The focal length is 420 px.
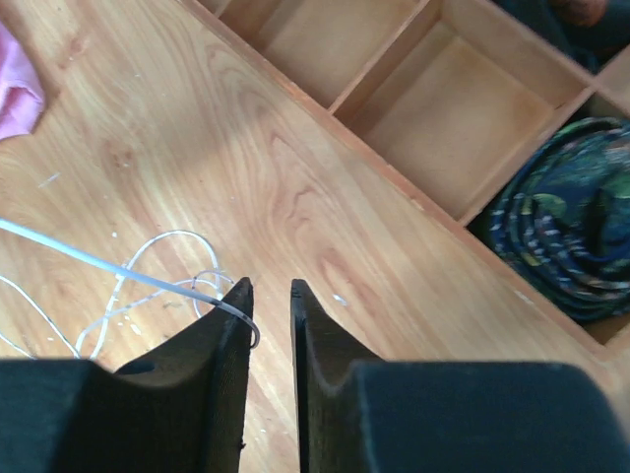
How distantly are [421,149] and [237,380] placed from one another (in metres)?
0.185

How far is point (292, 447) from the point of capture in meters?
0.281

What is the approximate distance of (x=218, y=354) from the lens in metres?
0.083

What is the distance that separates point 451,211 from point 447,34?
0.100 meters

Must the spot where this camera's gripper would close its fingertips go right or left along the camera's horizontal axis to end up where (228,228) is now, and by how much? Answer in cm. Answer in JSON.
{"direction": "left", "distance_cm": 4.3}

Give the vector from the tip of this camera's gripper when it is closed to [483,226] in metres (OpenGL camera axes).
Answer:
(0.096, 0.024, -0.060)

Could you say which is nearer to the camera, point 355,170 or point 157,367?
point 157,367

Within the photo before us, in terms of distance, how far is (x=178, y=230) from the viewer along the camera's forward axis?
0.951 feet

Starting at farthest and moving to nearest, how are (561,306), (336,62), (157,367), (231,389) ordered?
(336,62) > (561,306) > (231,389) > (157,367)

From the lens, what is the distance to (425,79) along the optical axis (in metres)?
0.247

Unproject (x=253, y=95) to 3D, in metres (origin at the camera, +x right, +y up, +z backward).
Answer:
(-0.040, 0.092, -0.273)

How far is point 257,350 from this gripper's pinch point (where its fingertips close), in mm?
148

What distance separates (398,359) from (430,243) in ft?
0.241

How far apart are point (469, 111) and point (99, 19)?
0.860ft

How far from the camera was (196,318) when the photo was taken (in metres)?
0.292

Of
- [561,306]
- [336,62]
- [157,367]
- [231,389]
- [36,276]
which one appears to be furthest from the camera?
[36,276]

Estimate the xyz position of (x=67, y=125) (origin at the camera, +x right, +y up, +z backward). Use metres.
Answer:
(-0.186, 0.083, -0.305)

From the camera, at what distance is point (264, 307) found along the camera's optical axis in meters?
0.280

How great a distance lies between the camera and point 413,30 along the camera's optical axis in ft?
0.714

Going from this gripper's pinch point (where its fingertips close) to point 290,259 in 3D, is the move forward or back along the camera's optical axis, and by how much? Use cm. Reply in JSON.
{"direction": "forward", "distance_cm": 12.6}

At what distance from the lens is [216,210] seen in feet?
0.930

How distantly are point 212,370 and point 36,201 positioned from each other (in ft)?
1.030

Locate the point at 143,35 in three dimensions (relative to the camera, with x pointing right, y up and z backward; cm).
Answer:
(-12.1, 14.0, -28.7)

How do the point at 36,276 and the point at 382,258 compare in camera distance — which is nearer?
the point at 382,258

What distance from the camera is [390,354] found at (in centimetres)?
26.5

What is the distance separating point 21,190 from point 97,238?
8.0 centimetres
